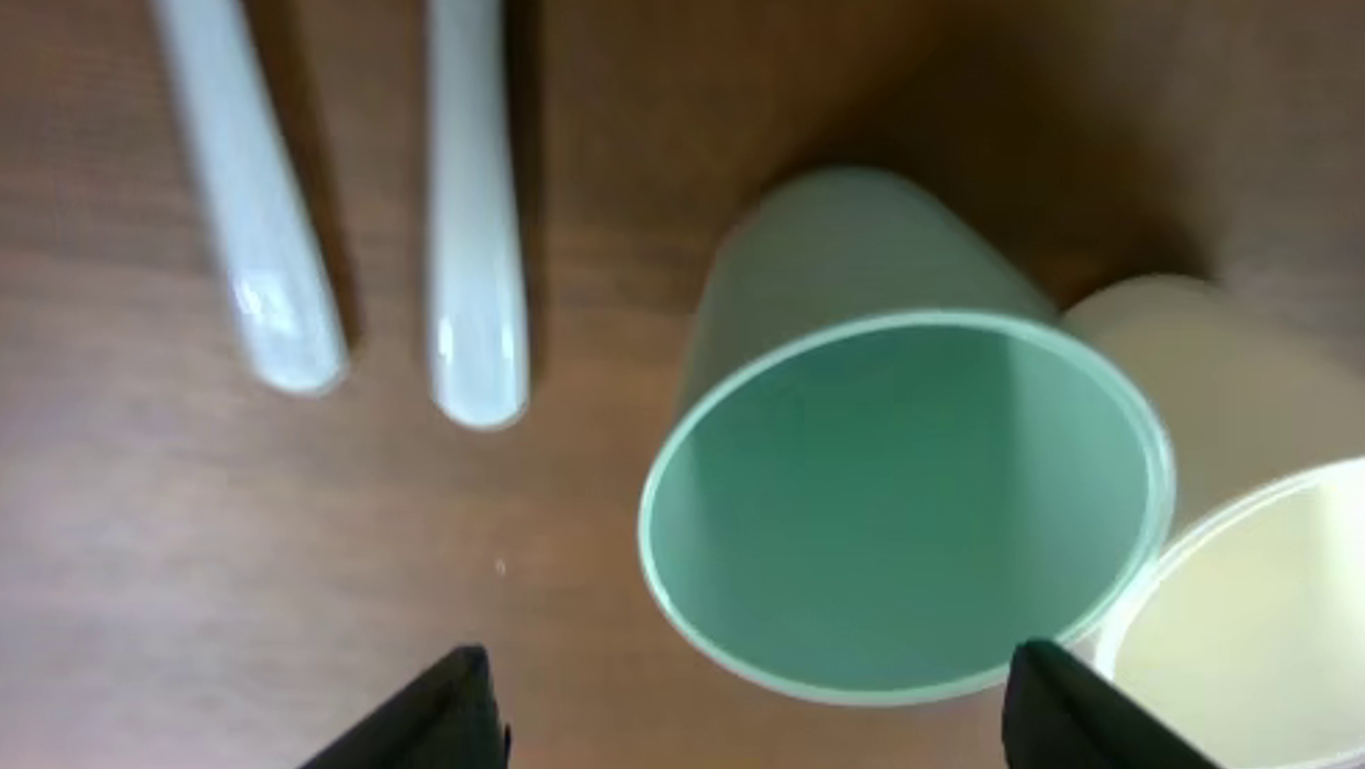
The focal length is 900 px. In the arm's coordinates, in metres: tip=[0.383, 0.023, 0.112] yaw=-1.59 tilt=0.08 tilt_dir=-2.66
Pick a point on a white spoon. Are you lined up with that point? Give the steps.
White spoon: at (486, 353)
Spot straight below the gripper: (741, 262)
Error right in the picture ≈ -0.059 m
Error up in the picture ≈ -0.023 m
Picture right, in the arm's axes = (cos(yaw), sin(yaw)) = (cos(-1.59), sin(-1.59)) = (-0.019, -1.000)
Picture up, in the arm's axes = (-sin(yaw), cos(yaw)) = (1.000, -0.019)
Move = error right · picture right + error up · picture up = -0.059 · (-0.019, -1.000) + (-0.023) · (1.000, -0.019) = (-0.022, 0.059) m
Target = tip + move = (0.383, 0.023) + (-0.022, 0.059) = (0.361, 0.082) m
Length of the move = √((-0.022)² + 0.059²) = 0.063 m
Lined up (within 0.02 m)? 0.063 ≥ 0.02, so no
